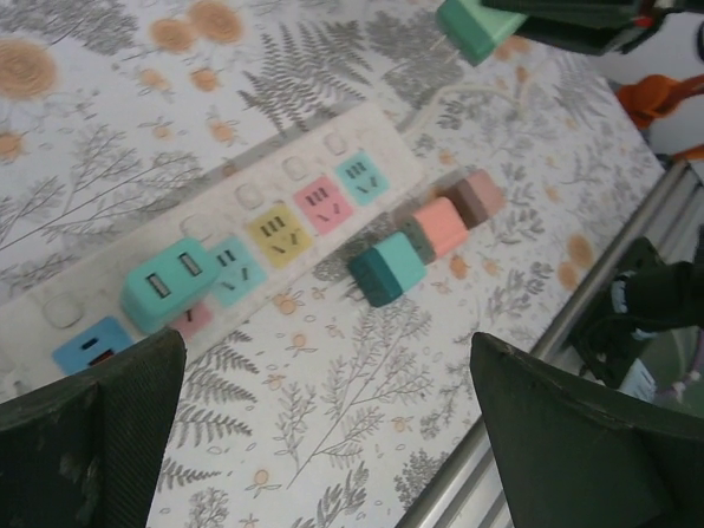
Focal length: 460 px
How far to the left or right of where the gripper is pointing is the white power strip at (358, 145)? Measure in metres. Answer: 0.023 m to the right
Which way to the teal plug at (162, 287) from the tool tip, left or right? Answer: left
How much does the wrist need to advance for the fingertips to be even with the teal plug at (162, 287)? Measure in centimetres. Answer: 5.1 cm
